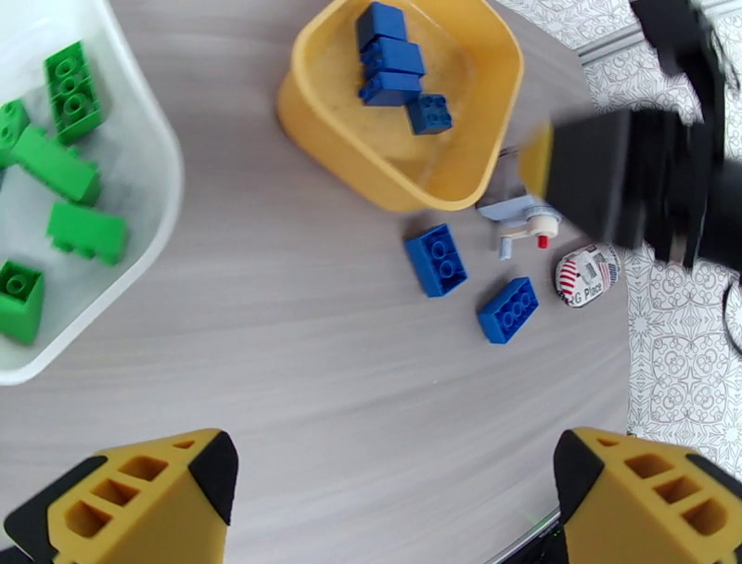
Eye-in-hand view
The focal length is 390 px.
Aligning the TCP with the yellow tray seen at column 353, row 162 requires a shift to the left.
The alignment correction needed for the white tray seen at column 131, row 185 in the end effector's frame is 15.2 cm left and 4.3 cm up.
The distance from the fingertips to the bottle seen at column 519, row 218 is 27.9 cm.
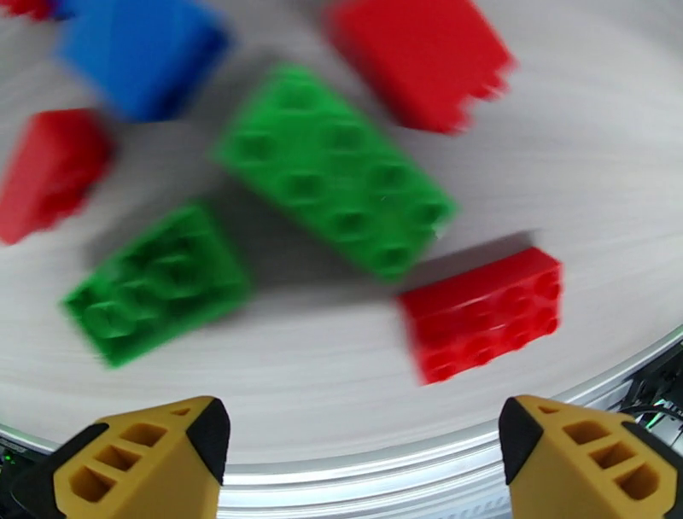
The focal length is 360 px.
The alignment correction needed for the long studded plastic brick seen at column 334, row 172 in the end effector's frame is 0.7 cm left and 6.1 cm up.
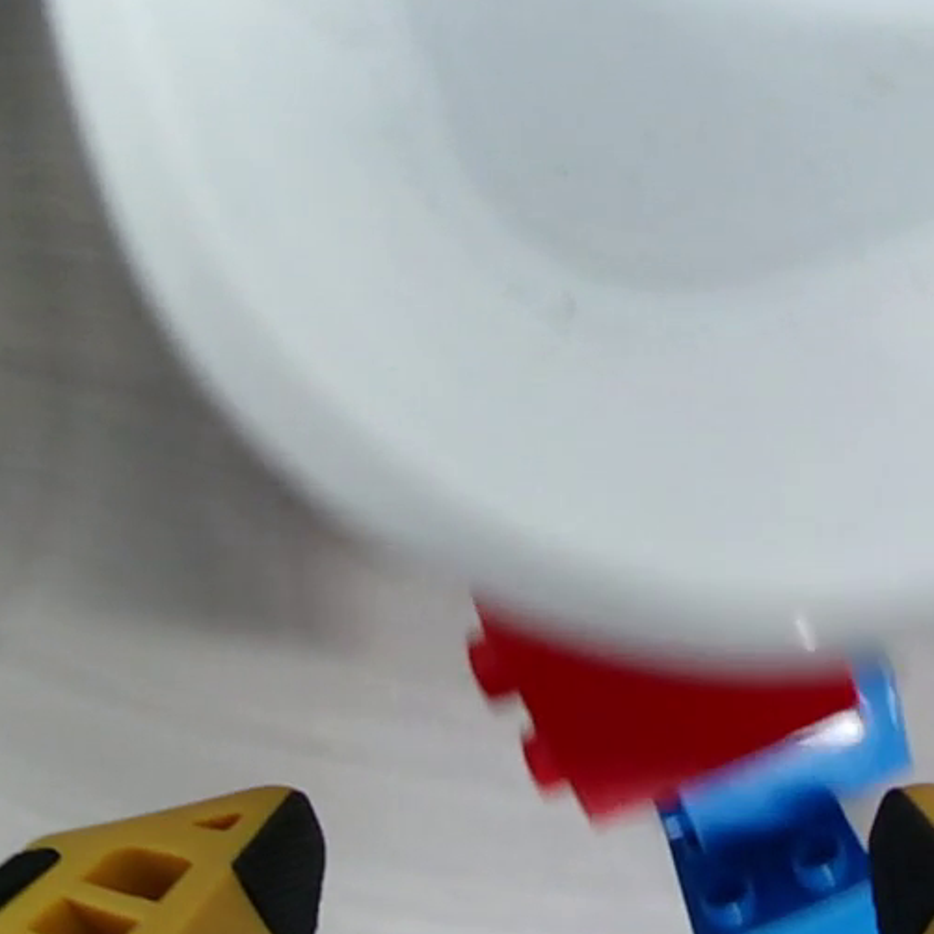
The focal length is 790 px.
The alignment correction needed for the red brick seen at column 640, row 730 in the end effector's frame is 0.6 cm right and 1.5 cm up.
